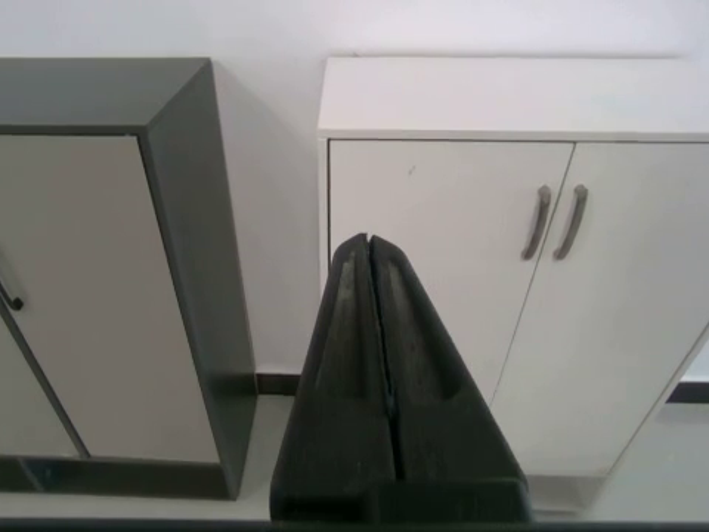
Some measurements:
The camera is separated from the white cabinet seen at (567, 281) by 23.5 in.
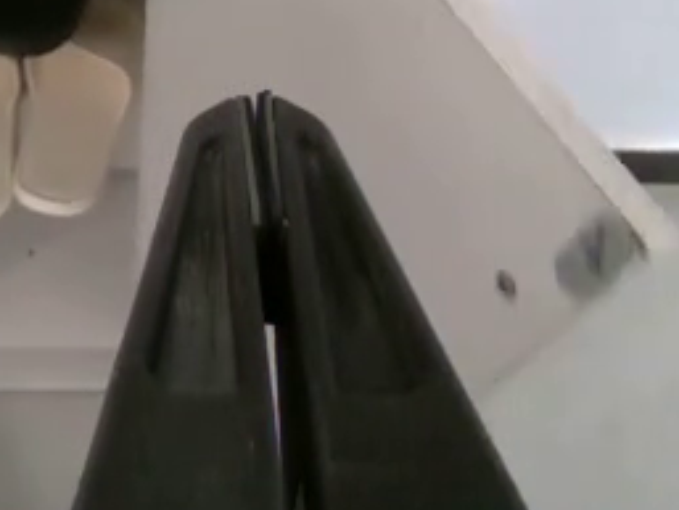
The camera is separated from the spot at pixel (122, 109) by 28.0 in.
